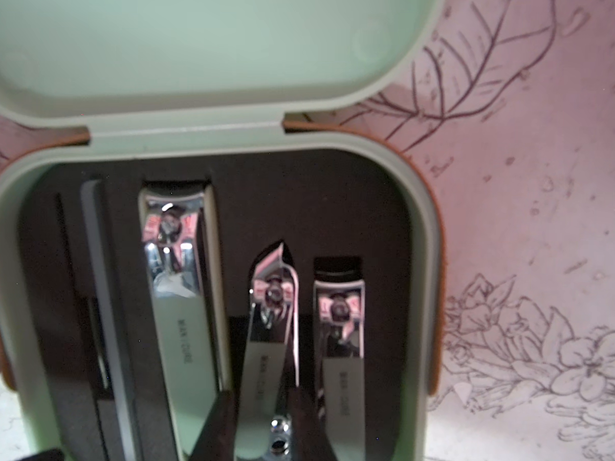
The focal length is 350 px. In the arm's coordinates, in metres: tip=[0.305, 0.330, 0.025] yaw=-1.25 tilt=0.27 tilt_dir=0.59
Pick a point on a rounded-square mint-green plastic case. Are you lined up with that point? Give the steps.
Rounded-square mint-green plastic case: at (161, 29)
Spot straight below the gripper: (263, 410)
Gap right in the picture ≈ -0.024 m
Gap up in the picture ≈ 0.091 m
Picture right, in the arm's axes = (cos(yaw), sin(yaw)) = (cos(-1.25), sin(-1.25)) = (0.315, -0.949)
Picture up, in the arm's axes = (-sin(yaw), cos(yaw)) = (0.949, 0.315)
Move = gap right × picture right + gap up × picture up = -0.024 × (0.315, -0.949) + 0.091 × (0.949, 0.315) = (0.079, 0.051) m
Target = tip + move = (0.305, 0.330) + (0.079, 0.051) = (0.384, 0.381) m
Length of the move = √(0.079² + 0.051²) = 0.094 m
Lined up (within 0.02 m)? 0.094 ≥ 0.02, so no
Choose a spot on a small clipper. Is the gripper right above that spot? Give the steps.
Small clipper: at (338, 285)
Spot straight below the gripper: (263, 410)
Gap right in the picture ≈ 0.019 m
Gap up in the picture ≈ 0.035 m
Picture right, in the arm's axes = (cos(yaw), sin(yaw)) = (cos(-1.25), sin(-1.25)) = (0.315, -0.949)
Picture up, in the arm's axes = (-sin(yaw), cos(yaw)) = (0.949, 0.315)
Move = gap right × picture right + gap up × picture up = 0.019 × (0.315, -0.949) + 0.035 × (0.949, 0.315) = (0.039, -0.007) m
Target = tip + move = (0.305, 0.330) + (0.039, -0.007) = (0.344, 0.323) m
Length of the move = √(0.039² + (-0.007)²) = 0.040 m
Lined up (within 0.02 m)? 0.040 ≥ 0.02, so no
